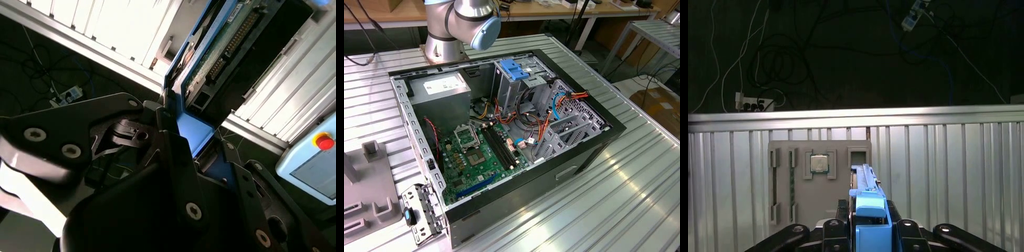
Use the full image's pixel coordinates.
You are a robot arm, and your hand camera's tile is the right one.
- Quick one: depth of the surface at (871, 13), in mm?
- Its depth is about 1250 millimetres.
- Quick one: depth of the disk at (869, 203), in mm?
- Its depth is about 129 millimetres.
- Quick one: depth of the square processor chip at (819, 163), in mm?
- Its depth is about 405 millimetres.
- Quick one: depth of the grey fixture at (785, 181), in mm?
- Its depth is about 412 millimetres.
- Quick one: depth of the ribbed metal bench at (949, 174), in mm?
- Its depth is about 433 millimetres.
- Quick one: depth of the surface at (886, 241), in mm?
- Its depth is about 117 millimetres.
